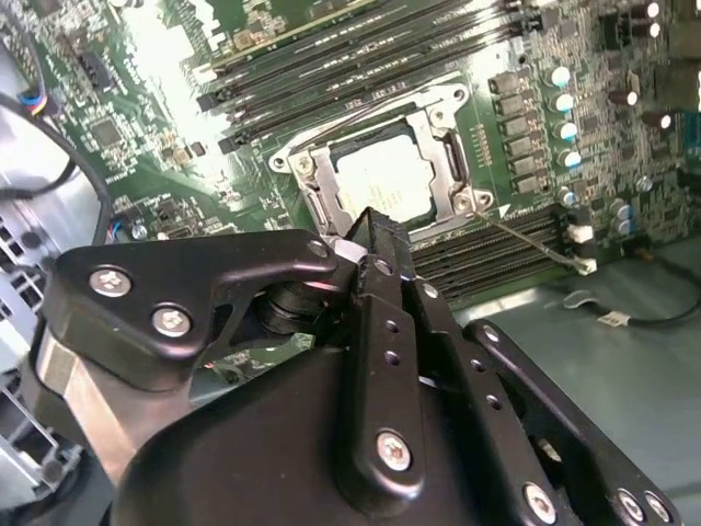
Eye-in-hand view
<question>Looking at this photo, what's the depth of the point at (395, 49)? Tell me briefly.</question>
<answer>The depth is 19.9 cm.</answer>
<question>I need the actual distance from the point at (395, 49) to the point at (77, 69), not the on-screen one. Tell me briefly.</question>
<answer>15.1 cm or so.</answer>
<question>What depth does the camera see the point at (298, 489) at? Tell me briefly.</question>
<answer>Maybe 6.0 cm.</answer>
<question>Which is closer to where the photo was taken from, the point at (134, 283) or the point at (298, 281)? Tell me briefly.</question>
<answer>Going with the point at (134, 283).</answer>
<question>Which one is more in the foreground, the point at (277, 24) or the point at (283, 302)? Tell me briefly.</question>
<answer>The point at (283, 302) is in front.</answer>
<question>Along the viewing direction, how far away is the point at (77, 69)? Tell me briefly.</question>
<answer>Maybe 20.4 cm.</answer>
